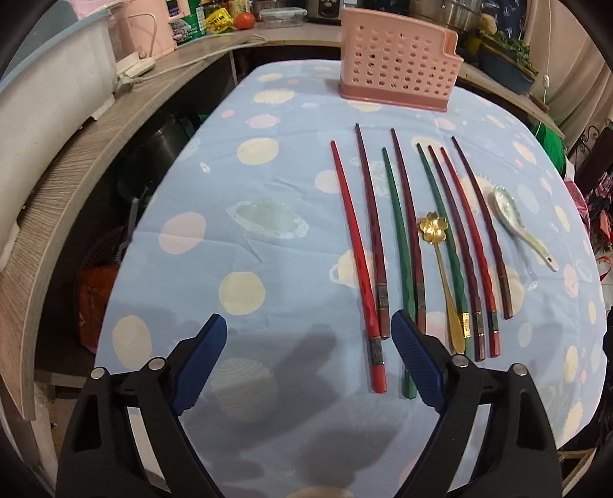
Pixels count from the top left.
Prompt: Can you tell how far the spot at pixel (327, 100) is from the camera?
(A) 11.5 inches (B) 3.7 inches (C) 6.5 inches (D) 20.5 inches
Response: (A)

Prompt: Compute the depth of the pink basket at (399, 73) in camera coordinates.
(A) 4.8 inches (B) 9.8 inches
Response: (B)

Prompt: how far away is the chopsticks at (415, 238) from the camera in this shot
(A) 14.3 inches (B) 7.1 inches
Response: (B)

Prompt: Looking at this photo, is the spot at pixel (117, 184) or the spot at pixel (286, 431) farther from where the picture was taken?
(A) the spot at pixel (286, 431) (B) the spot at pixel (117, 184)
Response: (B)

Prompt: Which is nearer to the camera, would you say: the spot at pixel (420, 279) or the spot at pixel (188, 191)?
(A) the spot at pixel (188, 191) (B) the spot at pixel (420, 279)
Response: (B)

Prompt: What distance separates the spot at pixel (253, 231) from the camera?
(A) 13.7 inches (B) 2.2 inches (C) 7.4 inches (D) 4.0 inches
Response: (C)

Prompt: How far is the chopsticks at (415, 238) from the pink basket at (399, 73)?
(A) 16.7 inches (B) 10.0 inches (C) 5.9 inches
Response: (B)

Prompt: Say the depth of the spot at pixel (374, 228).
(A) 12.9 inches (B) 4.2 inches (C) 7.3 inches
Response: (C)

